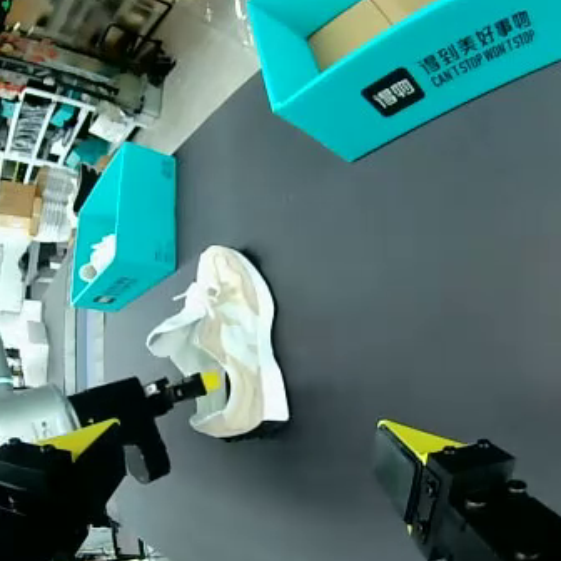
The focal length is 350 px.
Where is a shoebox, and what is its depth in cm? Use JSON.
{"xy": [129, 204], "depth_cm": 67.4}
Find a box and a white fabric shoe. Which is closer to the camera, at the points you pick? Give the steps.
Box: pixel (17, 197), depth ≈ 240.3 cm
White fabric shoe: pixel (221, 329), depth ≈ 43.9 cm
Compare the depths: 43.9 < 240.3
Closer to the camera: white fabric shoe
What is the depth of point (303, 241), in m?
0.466
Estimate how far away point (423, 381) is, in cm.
31.9
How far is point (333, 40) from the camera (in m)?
0.442
